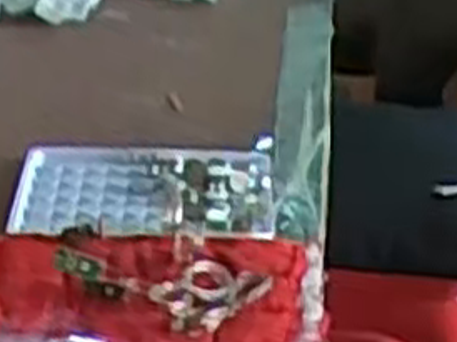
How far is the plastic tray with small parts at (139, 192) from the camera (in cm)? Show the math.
Endpoints: (13, 192), (272, 195)
True size ≈ 13.8 cm
Size in the image = √((272 − 13)² + (195 − 192)²) = 259 px
Focal length ≈ 1210 px
Distance from the camera = focal length × true size / size in the image = 1210 × 13.8 / 259 = 64.5 cm
